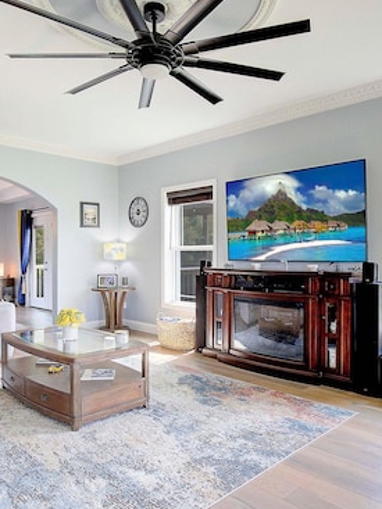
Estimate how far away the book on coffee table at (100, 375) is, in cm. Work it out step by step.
Edge pixels: (81, 374), (115, 374)
Actual span ≈ 26.2 cm
Apparent span = 115 − 81 = 34 px
Focal length ≈ 410 px
Distance from the camera = focal length × actual span / apparent span = 410 × 26.2 / 34 = 315.9 cm
